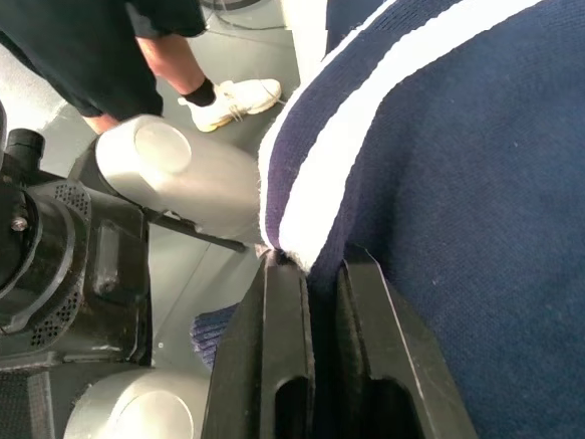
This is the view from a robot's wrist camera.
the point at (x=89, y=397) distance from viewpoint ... 268 millimeters.
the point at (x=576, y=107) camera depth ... 105 millimeters.
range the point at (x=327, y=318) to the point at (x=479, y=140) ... 63 millimeters.
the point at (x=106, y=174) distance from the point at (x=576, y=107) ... 345 millimeters.
